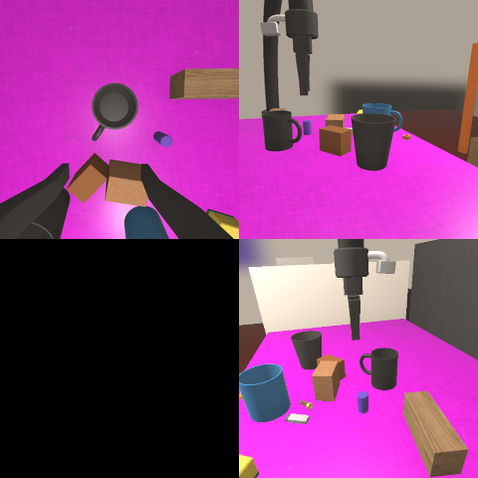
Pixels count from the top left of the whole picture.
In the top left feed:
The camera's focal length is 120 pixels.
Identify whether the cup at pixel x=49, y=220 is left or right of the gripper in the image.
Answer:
left
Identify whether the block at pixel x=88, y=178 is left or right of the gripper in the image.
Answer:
left
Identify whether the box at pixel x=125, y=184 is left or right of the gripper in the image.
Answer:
right
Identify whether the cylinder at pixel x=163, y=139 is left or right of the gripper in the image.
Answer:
right
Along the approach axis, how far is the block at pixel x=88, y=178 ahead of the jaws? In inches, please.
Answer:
3 inches
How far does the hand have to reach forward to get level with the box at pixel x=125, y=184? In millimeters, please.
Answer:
69 millimeters
